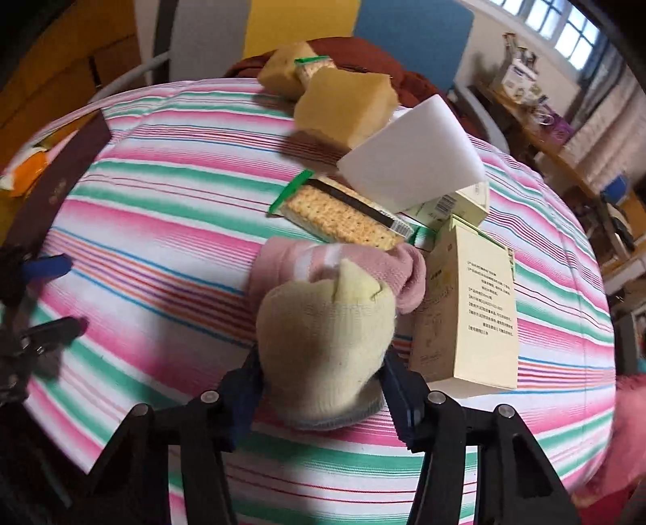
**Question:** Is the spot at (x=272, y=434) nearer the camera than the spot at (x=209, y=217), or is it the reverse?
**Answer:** the spot at (x=272, y=434)

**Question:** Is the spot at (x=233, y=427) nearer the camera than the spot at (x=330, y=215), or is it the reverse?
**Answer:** the spot at (x=233, y=427)

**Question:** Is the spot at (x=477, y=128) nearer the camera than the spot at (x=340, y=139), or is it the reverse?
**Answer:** the spot at (x=340, y=139)

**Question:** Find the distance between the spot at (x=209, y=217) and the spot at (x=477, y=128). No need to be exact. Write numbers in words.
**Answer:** sixty-two centimetres

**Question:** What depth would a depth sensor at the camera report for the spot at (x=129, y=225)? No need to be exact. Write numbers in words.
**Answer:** sixteen centimetres

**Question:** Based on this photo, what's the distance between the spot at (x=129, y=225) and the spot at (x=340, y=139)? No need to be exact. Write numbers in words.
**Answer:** nineteen centimetres

